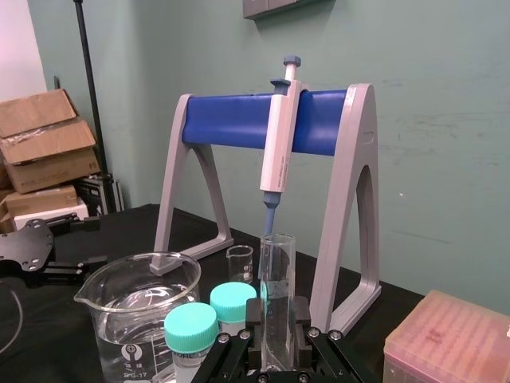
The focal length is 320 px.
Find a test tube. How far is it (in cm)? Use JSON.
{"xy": [276, 246], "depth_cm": 14.9}
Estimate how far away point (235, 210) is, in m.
1.081
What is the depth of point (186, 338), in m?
0.180
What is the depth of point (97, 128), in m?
1.117
